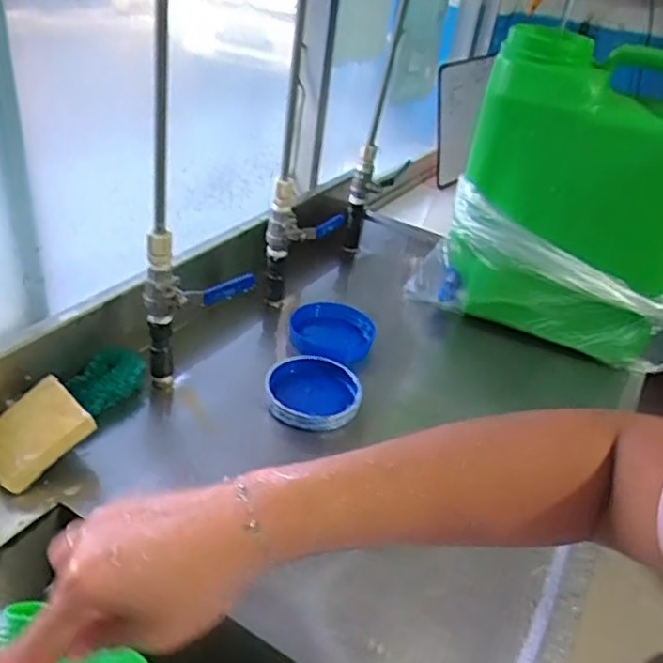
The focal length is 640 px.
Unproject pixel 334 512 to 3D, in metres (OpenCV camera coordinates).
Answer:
(0.002, 0.091, 0.322)

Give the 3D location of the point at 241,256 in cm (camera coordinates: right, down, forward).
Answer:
(-13.5, -11.3, 96.1)

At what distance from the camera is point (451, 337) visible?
100.9 centimetres

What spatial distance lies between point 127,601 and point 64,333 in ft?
1.682

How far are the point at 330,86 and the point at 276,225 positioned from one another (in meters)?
0.452

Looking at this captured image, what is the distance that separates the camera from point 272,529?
308mm

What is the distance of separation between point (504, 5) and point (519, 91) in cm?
141.1

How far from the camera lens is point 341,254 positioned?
1.169 metres

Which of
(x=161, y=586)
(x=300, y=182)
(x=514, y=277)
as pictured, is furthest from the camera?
(x=300, y=182)

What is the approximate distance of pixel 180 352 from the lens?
101.4cm

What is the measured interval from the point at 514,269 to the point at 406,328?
0.226m

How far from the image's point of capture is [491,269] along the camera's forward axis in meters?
0.956

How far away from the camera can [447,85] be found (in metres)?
1.648

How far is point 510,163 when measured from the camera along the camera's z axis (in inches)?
39.54

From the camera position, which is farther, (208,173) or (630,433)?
(208,173)

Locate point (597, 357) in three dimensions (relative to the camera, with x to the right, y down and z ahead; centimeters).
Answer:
(40.9, 4.0, 97.8)

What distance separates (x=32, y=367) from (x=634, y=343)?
82.0 cm

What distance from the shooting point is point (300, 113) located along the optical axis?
3.678ft

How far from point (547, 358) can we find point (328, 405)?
38.0 cm

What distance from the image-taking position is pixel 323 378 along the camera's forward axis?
0.843 metres

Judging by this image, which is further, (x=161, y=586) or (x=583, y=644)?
(x=583, y=644)

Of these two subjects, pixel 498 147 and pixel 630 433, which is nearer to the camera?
pixel 630 433

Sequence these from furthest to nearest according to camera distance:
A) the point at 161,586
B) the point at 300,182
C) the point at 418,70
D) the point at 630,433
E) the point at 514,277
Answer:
the point at 418,70 → the point at 300,182 → the point at 514,277 → the point at 630,433 → the point at 161,586
